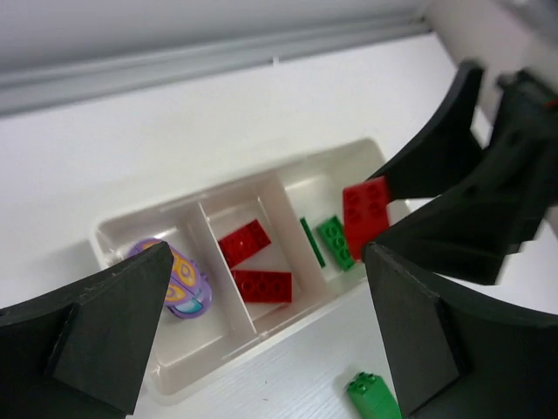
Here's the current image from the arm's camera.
1. Which of the gripper's sides, right or left, faces away from the red lego near (x=364, y=200) from the wrist camera's view?
Left
2. Which of the image's two halves, left or right, should you print if you want the red lego near (x=364, y=200) in the print?
Right
3. A robot reported the red lego near (x=364, y=200) as the less distant object compared with the green brick near (x=330, y=230). Was that report accurate?
Yes
